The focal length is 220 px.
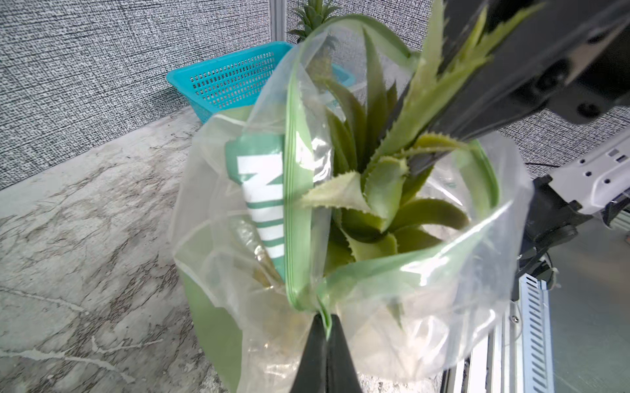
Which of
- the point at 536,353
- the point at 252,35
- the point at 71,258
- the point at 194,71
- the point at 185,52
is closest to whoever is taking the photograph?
the point at 71,258

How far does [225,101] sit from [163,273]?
0.40 metres

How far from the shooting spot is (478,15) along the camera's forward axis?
63 mm

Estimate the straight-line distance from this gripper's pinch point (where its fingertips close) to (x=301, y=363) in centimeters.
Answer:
2.8

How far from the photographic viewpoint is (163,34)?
0.48 m

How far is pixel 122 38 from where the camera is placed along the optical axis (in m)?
0.42

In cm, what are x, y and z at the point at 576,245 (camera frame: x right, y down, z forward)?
(54.9, 9.1, 47.4)

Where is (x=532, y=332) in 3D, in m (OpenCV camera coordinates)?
(0.330, 0.195, 0.345)

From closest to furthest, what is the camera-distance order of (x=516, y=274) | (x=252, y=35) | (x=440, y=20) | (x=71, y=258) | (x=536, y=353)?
(x=440, y=20)
(x=71, y=258)
(x=536, y=353)
(x=516, y=274)
(x=252, y=35)

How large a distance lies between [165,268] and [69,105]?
0.36m

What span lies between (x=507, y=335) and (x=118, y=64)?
824 millimetres

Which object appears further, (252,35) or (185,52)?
(252,35)

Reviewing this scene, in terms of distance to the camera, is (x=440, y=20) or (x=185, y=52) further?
(x=185, y=52)

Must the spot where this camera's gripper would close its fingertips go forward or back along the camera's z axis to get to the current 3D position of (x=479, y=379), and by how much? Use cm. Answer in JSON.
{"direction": "forward", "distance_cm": 20.0}

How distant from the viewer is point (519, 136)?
56.1 centimetres

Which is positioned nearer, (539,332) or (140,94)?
(539,332)

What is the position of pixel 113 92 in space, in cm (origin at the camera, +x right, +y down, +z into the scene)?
(-42.0, -20.4, 44.2)

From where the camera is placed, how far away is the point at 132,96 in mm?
469

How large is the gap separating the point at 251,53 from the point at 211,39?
0.387ft

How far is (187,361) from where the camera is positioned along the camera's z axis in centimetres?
25.8

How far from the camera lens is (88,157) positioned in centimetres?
39.8

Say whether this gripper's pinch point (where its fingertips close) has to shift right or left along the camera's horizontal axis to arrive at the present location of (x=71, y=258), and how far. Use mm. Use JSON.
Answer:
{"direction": "left", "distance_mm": 342}

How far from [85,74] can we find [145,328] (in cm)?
44.5

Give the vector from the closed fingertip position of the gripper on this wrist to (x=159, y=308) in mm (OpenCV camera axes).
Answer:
(-211, 81, 189)

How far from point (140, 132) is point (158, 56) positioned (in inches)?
6.63

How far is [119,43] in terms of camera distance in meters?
0.42

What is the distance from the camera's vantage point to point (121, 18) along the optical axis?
0.41 meters
